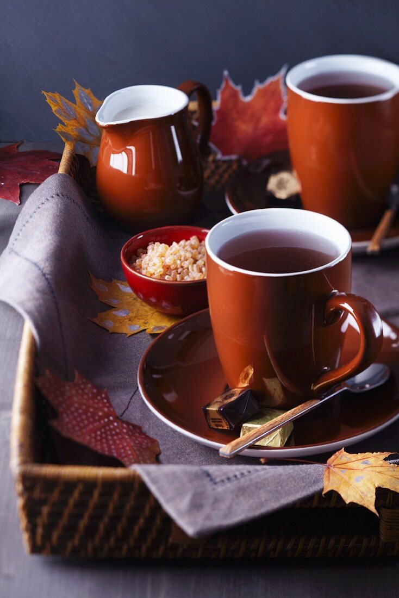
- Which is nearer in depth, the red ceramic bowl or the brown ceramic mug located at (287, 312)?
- The brown ceramic mug.
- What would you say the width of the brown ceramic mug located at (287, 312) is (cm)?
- Around 8.0 cm across.
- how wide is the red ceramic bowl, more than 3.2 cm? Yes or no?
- yes
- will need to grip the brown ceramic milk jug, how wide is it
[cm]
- I'd estimate 7.1 cm.
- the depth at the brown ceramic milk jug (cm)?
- Approximately 72.1 cm.
